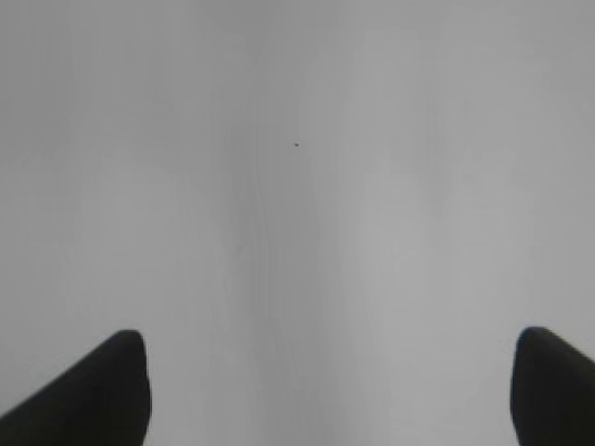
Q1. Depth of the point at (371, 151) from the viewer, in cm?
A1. approximately 28.2 cm

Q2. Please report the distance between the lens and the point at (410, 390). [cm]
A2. approximately 30.4 cm

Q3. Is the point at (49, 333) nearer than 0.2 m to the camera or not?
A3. no

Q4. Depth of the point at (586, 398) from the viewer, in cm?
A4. approximately 8.9 cm

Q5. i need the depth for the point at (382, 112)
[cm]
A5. approximately 27.8 cm

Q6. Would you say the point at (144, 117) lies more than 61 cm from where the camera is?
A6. no

